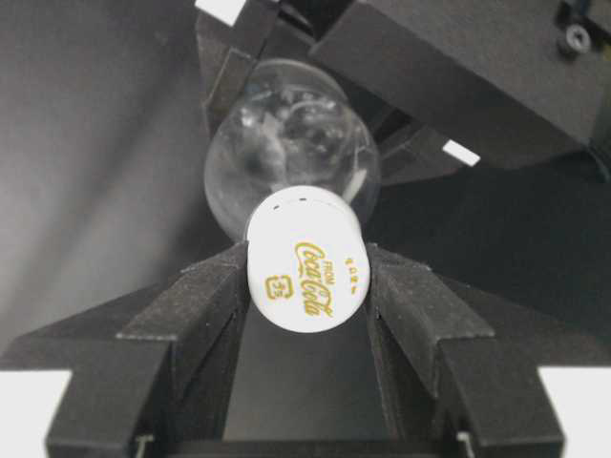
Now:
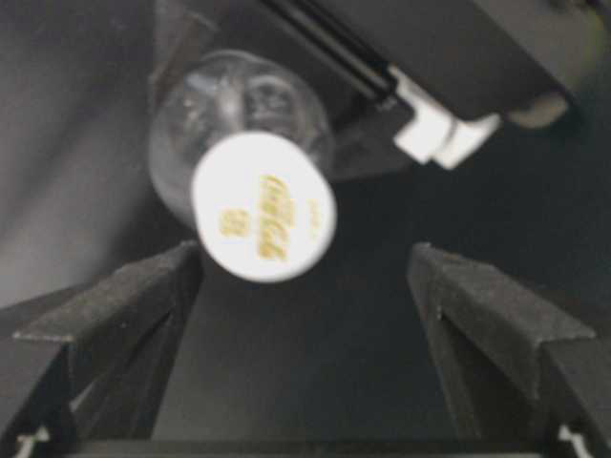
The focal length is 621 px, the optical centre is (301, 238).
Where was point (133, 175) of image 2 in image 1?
[184, 174]
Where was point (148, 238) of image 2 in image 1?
[202, 233]
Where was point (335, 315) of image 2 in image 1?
hidden
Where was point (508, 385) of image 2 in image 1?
on the gripper
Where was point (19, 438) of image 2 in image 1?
on the gripper
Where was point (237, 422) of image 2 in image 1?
[295, 402]
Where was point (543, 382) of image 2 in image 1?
on the gripper
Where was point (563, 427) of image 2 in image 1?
on the gripper
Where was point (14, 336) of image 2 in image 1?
on the gripper
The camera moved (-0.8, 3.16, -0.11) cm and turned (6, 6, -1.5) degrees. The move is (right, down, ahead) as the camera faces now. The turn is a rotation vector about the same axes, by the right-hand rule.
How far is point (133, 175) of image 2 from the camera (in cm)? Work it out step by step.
Same point in image 1: (184, 174)
Lens distortion: small
With the camera's turn undone = (184, 174) rotated by (-6, -6, 1.5) degrees = (117, 235)
Parallax in y = 235 - 175 = 60 px
Pixels from centre = 235 - 238 = -3 px
Depth = (focal length × move down - pixels from centre × move ahead) / parallax = (621 × 3.16 - (-3) × (-0.11)) / 60 = (1962.36 - 0.33) / 60 = 1962.03 / 60 = 32.7 cm
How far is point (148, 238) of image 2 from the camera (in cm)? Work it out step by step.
Same point in image 1: (202, 233)
Lens distortion: small
With the camera's turn undone = (202, 233) rotated by (-6, -6, 1.5) degrees = (133, 295)
Parallax in y = 295 - 238 = 57 px
Pixels from centre = 295 - 238 = 57 px
Depth = (focal length × move down - pixels from centre × move ahead) / parallax = (621 × 3.16 - 57 × (-0.11)) / 57 = (1962.36 - (-6.27)) / 57 = 1968.63 / 57 = 34.5 cm
